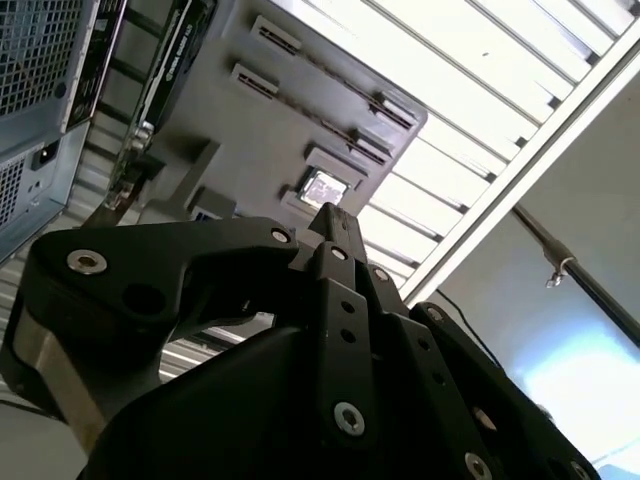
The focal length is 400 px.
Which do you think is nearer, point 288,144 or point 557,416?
point 288,144

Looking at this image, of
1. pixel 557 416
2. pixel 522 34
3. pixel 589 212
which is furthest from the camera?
pixel 557 416

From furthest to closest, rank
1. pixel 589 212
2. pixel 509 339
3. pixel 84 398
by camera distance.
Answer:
pixel 509 339 > pixel 589 212 > pixel 84 398

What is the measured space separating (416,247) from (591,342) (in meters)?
1.808

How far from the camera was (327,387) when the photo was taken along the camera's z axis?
66 millimetres

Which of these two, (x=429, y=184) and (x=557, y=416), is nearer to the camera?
(x=429, y=184)

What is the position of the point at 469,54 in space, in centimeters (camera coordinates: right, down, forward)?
(12.1, -14.9, 31.7)

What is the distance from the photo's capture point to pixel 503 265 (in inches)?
58.85

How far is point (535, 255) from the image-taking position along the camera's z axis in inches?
58.18

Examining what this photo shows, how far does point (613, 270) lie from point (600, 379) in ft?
2.374

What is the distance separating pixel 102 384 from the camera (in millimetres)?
64

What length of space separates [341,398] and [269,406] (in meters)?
0.012

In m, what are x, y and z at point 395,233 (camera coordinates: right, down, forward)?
(0.078, -0.006, 0.406)

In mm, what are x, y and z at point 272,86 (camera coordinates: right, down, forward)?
(-35, -116, 300)

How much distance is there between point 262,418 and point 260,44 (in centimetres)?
29.9

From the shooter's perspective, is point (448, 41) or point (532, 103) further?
point (532, 103)

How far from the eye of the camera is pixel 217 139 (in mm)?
341

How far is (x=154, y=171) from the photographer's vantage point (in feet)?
1.119

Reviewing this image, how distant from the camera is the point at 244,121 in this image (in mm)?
333

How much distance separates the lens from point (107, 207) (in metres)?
0.286

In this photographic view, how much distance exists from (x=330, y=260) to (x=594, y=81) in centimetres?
34.7

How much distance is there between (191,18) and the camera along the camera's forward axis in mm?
232

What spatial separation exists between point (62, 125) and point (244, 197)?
0.152m
